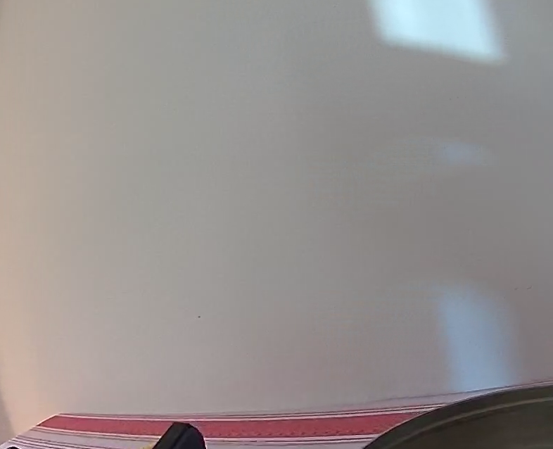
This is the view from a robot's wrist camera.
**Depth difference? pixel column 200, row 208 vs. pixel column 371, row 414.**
Approximately 11.1 centimetres

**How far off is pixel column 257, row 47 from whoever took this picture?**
Approximately 52.3 centimetres

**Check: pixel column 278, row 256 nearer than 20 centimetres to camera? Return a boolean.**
False

